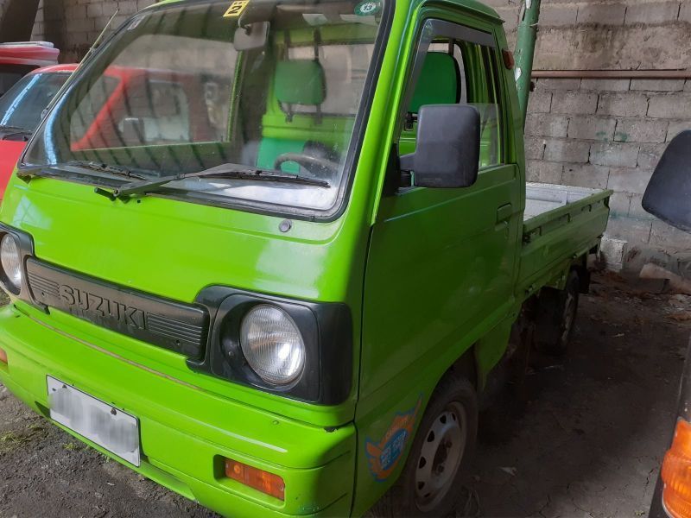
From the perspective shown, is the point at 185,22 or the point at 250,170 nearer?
the point at 250,170

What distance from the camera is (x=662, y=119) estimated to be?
18.2ft

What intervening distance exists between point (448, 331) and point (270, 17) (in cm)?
140

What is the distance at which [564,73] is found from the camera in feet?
19.2

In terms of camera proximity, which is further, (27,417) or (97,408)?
(27,417)

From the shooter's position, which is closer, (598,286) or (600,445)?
(600,445)

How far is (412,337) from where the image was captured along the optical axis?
1852 millimetres

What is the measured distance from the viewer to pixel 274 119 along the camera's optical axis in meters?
2.16

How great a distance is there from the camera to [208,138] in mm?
2320

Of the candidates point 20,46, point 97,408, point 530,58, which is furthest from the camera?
point 20,46

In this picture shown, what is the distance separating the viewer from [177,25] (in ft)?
7.78

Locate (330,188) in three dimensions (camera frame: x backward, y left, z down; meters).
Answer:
(-1.61, 0.04, -0.20)

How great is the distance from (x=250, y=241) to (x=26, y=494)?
1.78 metres

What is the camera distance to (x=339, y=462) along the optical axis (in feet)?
5.02

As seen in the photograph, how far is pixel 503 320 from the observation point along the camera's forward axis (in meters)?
2.65

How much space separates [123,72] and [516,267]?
2007mm

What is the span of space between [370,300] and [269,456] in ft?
1.66

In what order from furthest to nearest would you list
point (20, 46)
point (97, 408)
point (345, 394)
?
point (20, 46) → point (97, 408) → point (345, 394)

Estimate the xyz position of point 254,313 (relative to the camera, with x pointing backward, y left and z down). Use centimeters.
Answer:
(-157, 26, 15)

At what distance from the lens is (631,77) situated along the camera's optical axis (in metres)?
5.60

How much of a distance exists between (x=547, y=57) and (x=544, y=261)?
3.78m

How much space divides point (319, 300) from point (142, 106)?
1444mm

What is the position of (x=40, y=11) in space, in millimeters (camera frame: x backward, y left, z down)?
(-11039, 6073, -4922)
